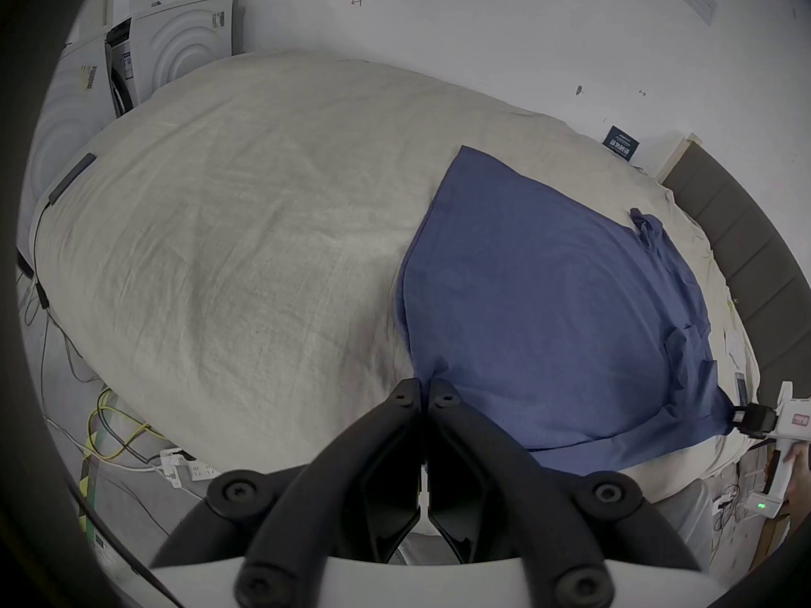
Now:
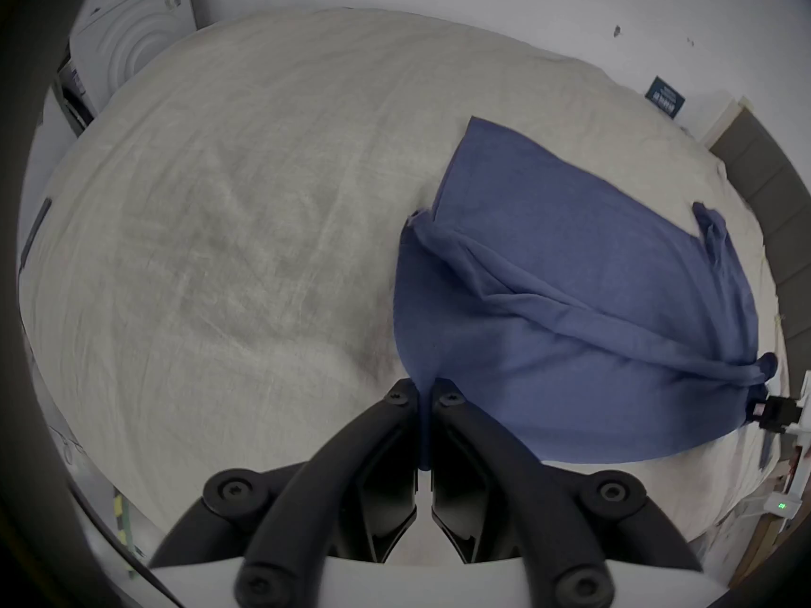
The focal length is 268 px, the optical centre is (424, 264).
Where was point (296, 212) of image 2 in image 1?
[359, 180]
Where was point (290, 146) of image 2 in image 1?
[349, 148]
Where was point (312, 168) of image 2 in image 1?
[366, 161]
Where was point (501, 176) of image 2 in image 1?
[480, 178]
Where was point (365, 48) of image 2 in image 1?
[386, 97]
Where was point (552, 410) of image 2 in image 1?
[521, 296]
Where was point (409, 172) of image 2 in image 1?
[425, 171]
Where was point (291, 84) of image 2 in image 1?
[340, 113]
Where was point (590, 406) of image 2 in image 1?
[548, 300]
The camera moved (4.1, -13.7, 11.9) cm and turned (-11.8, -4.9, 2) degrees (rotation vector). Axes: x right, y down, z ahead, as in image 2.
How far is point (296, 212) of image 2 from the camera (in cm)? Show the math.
Match in image 1: (359, 180)
Lens distortion: too large to triangulate
Depth by eye: about 20.2 cm
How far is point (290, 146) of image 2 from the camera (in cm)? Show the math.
Match in image 1: (349, 148)
Lens distortion: too large to triangulate
Depth by eye: about 23.4 cm
